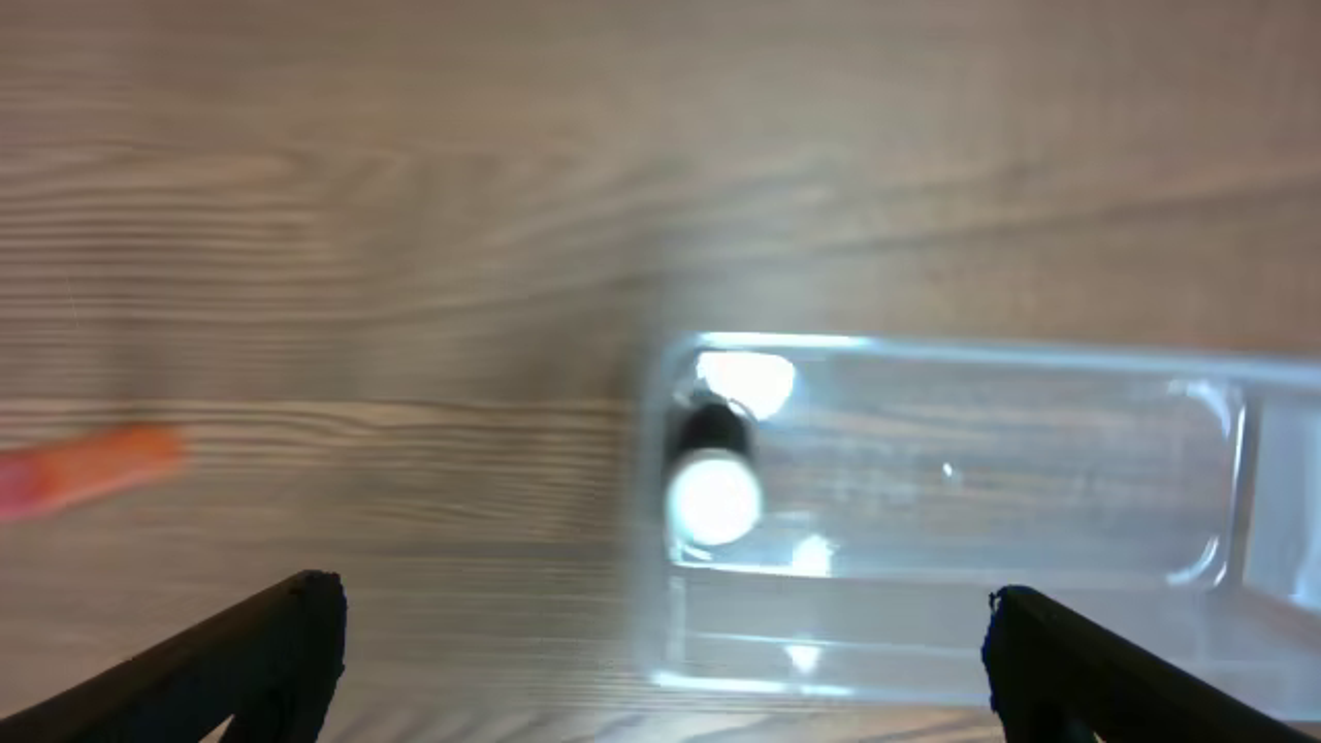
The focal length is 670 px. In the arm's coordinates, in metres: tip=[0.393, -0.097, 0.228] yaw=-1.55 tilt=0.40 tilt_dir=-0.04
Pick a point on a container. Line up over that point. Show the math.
Container: at (882, 475)
Going straight down, the gripper lands at: (650, 411)
Gap right in the picture ≈ 0.117 m
Gap up in the picture ≈ -0.031 m
Picture right, in the arm's axes = (cos(yaw), sin(yaw)) = (cos(-1.55), sin(-1.55)) = (0.021, -1.000)
Picture up, in the arm's axes = (-sin(yaw), cos(yaw)) = (1.000, 0.021)
Move = gap right · picture right + gap up · picture up = 0.117 · (0.021, -1.000) + (-0.031) · (1.000, 0.021) = (-0.029, -0.118) m
Goal = tip + move = (0.393, -0.097) + (-0.029, -0.118) = (0.364, -0.215) m
Distance to move = √((-0.029)² + (-0.118)²) = 0.122 m
Lined up before moving (within 0.02 m)? 0.122 ≥ 0.02, so no
